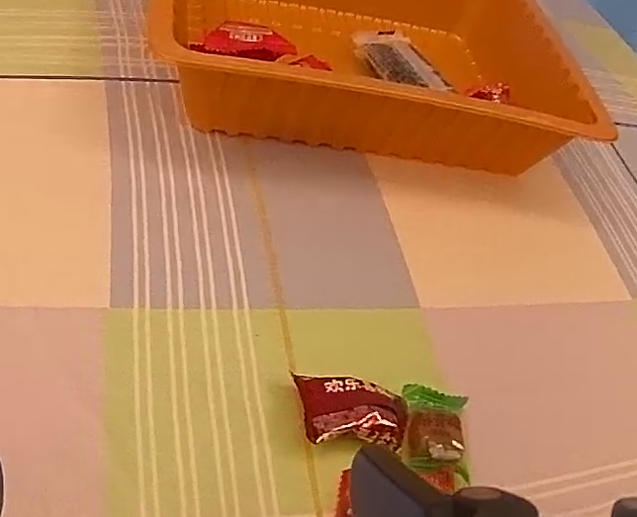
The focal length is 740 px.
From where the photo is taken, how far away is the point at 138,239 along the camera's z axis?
335 mm

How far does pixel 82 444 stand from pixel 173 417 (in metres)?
0.037

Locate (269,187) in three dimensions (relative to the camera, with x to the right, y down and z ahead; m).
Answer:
(-0.025, -0.037, 0.386)

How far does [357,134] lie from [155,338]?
0.175 meters

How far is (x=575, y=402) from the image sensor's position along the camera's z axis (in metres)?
0.340

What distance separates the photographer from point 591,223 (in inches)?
17.67

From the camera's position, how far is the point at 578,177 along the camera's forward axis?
0.481 m

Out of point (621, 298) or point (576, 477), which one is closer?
point (576, 477)

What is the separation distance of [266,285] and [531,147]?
19.2cm

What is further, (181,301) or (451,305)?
(451,305)

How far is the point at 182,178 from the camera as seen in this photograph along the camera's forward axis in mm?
371

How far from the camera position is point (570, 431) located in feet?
1.074

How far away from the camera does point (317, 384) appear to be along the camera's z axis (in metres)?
0.289

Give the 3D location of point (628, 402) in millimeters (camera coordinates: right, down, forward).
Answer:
(161, 71, 350)

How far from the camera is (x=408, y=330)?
34.2 centimetres

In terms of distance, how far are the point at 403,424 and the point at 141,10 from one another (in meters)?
0.343

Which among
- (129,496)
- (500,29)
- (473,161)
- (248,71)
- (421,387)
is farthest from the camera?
(500,29)

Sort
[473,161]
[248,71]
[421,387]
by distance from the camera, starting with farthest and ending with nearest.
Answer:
[473,161] > [248,71] > [421,387]

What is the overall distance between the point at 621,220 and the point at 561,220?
0.055 metres

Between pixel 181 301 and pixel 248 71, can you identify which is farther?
pixel 248 71

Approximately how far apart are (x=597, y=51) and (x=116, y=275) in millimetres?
530

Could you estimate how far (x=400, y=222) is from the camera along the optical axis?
39.5 cm

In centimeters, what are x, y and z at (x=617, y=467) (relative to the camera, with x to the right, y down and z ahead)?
(14.4, 9.5, 32.0)
